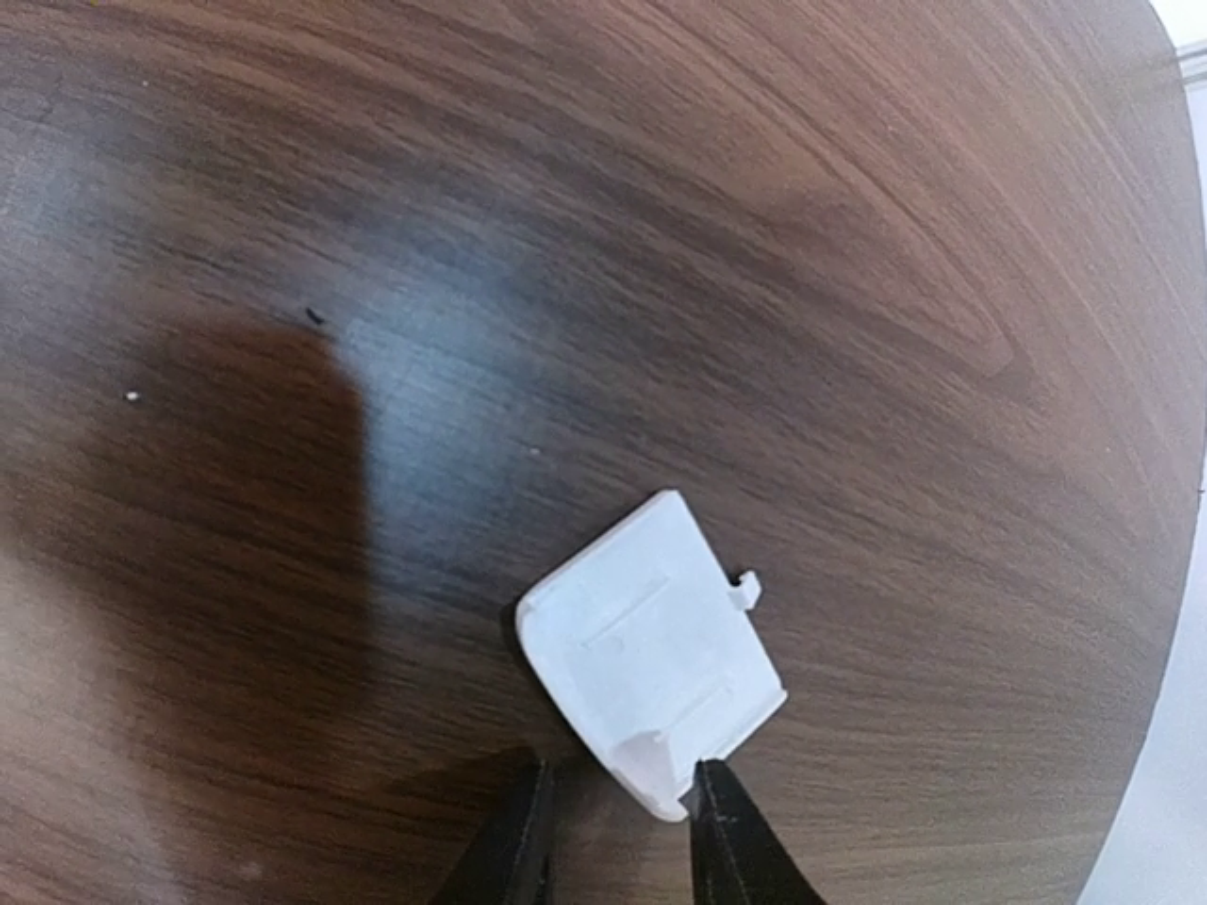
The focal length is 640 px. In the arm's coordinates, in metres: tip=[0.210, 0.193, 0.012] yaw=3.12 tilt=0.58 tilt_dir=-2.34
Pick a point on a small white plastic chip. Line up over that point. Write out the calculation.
Small white plastic chip: pixel (638, 640)
Spot straight below the gripper: (609, 777)
Gap right in the image ≈ 0.005 m
Gap up in the image ≈ 0.024 m
Image right, in the arm's axes = (cos(yaw), sin(yaw)) = (cos(3.12), sin(3.12)) = (-1.000, 0.022)
Image up, in the arm's axes = (-sin(yaw), cos(yaw)) = (-0.022, -1.000)
Move = gap right × image right + gap up × image up = 0.005 × (-1.000, 0.022) + 0.024 × (-0.022, -1.000) = (-0.006, -0.024) m
Goal = tip + move = (0.210, 0.193) + (-0.006, -0.024) = (0.204, 0.169) m
Length of the move = √((-0.006)² + (-0.024)²) = 0.025 m
Lined up to begin with (within 0.02 m)? 0.025 ≥ 0.02, so no
